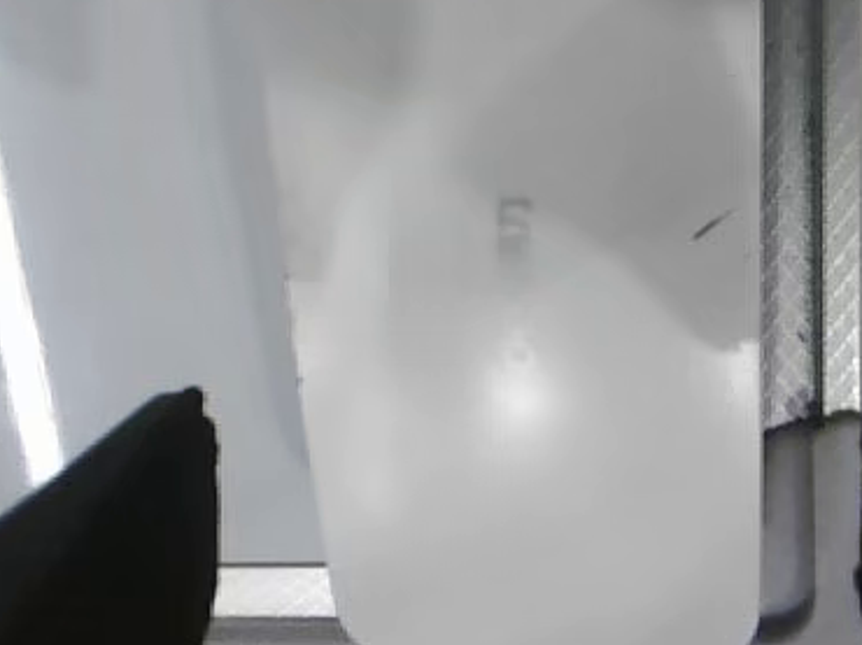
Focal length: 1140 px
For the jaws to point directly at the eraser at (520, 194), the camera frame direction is up.
